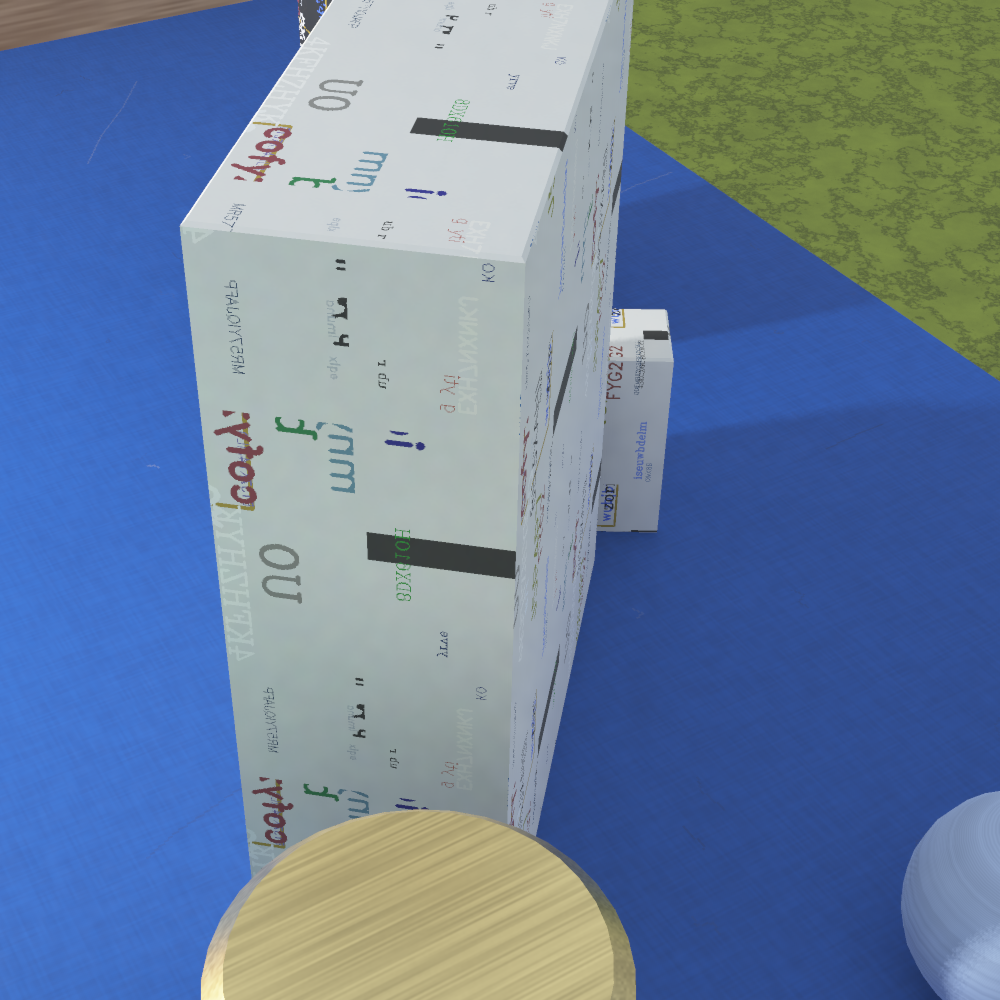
How far away from the viewer does the box near (410, 402) sit (cm)?
30.6 centimetres.

How far away from the viewer does the point at (445, 13) sit (cm)?
36.6 centimetres.

How far away from the viewer does the point at (542, 777) sit (cm)?
44.7 centimetres.

How far away from the viewer does the point at (299, 799) sit (cm)?
37.9 centimetres.

